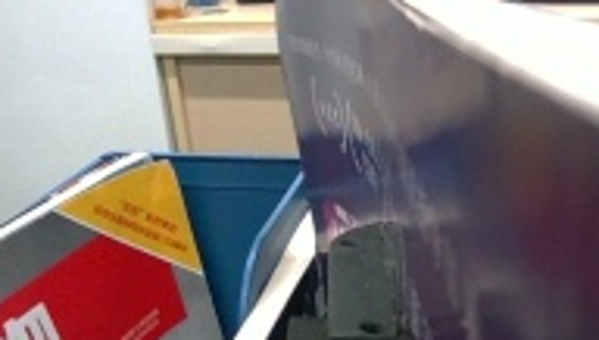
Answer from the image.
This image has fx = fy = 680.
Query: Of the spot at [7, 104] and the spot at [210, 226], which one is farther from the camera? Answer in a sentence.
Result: Of the spot at [210, 226] and the spot at [7, 104], the more remote from the camera is the spot at [7, 104].
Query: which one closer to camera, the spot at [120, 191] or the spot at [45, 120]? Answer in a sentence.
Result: Between the spot at [120, 191] and the spot at [45, 120], the one that comes first in depth is the spot at [120, 191].
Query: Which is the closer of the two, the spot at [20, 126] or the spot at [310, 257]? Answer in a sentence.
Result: Between the spot at [310, 257] and the spot at [20, 126], the nearer to the camera turns out to be the spot at [310, 257].
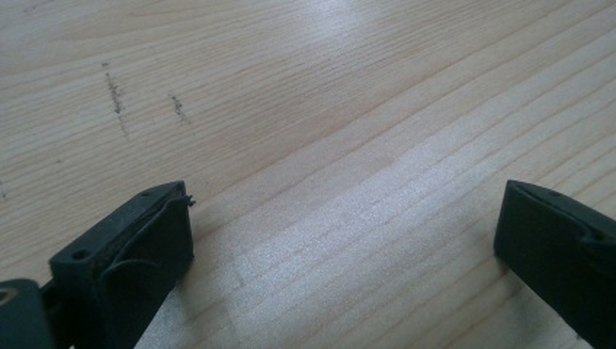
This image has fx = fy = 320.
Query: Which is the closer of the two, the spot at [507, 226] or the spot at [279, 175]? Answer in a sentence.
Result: Between the spot at [279, 175] and the spot at [507, 226], the nearer to the camera turns out to be the spot at [507, 226].
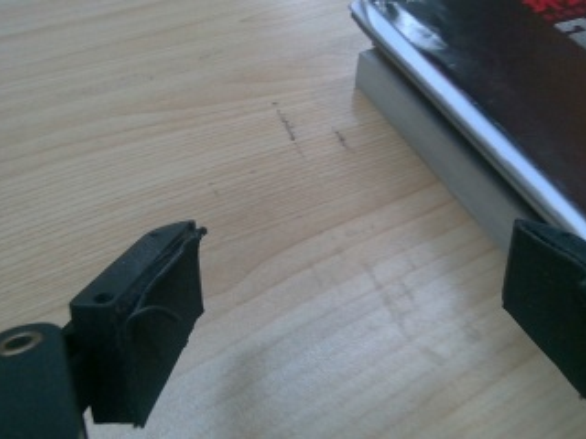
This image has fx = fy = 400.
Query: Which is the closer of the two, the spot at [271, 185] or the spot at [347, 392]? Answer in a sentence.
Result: Between the spot at [347, 392] and the spot at [271, 185], the nearer to the camera turns out to be the spot at [347, 392].
